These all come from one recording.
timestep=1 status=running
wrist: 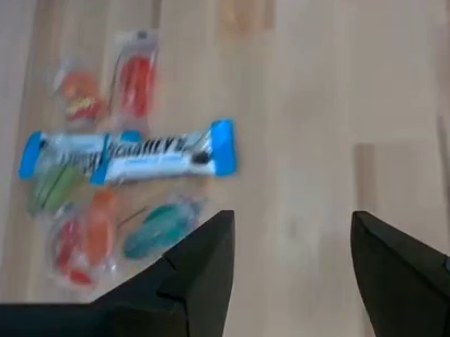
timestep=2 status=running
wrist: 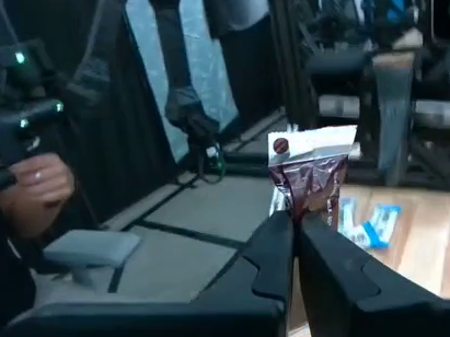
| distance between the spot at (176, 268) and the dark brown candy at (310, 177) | 192.2 cm |
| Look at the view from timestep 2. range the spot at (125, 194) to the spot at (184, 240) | 76.6 cm |
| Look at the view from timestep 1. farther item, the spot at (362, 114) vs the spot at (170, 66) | the spot at (170, 66) |
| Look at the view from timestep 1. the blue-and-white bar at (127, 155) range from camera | 22.3 cm |
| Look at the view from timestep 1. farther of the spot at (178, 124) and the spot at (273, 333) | the spot at (178, 124) |
